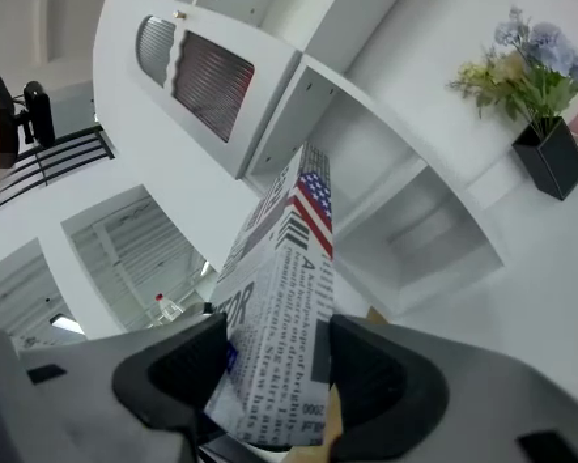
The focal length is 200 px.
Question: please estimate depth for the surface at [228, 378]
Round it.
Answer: approx. 8 cm

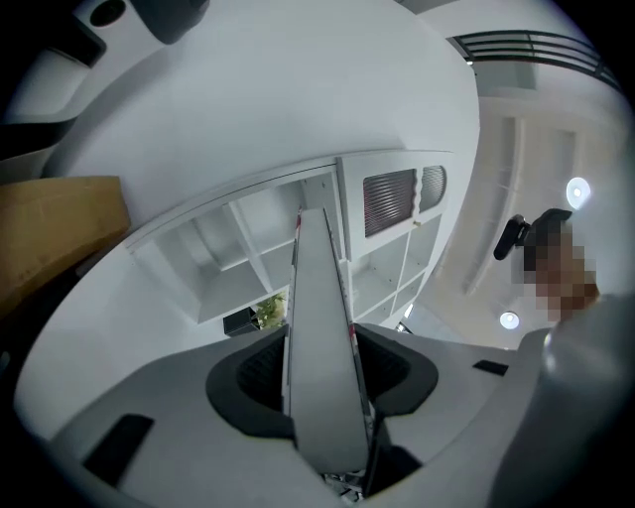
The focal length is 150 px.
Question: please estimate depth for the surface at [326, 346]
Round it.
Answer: approx. 7 cm

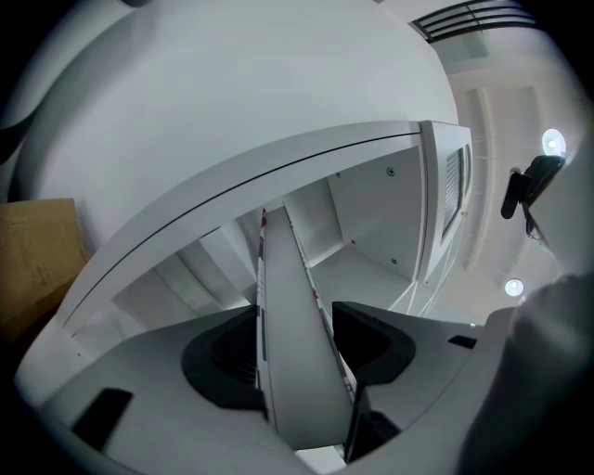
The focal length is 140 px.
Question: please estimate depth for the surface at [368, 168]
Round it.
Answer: approx. 21 cm

